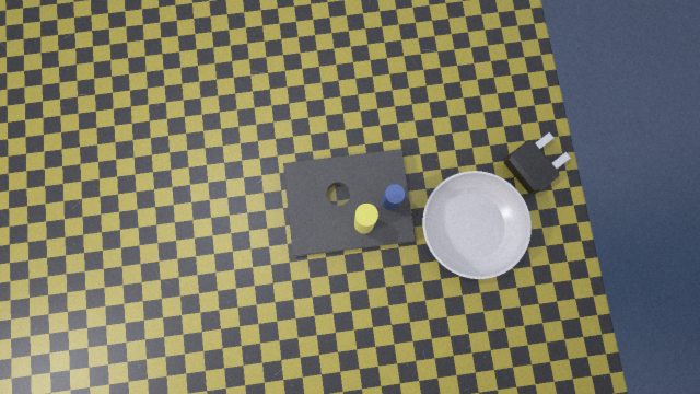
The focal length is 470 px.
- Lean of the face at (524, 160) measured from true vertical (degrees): 89°
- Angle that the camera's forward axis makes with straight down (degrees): 10°
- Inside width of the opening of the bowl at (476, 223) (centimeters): 8 centimetres
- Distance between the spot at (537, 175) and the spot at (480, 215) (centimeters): 6 centimetres
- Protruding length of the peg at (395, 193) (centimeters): 4 centimetres
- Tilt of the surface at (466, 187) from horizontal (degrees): 38°
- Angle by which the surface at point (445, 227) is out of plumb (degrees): 90°
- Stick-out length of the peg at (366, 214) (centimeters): 6 centimetres
